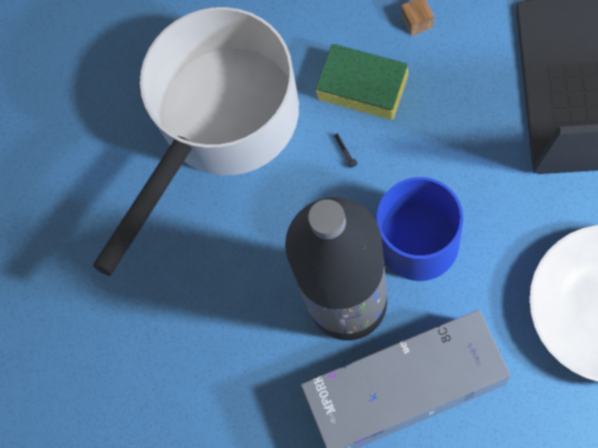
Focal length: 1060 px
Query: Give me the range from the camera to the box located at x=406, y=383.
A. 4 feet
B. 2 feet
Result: A.
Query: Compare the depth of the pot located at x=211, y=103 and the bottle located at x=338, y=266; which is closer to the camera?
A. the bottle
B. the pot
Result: A.
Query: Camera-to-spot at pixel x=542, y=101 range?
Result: 4 feet.
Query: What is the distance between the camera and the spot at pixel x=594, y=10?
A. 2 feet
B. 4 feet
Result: B.
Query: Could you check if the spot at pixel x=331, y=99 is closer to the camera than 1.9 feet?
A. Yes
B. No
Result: B.
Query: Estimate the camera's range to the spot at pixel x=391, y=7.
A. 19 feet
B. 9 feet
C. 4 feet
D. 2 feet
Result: C.
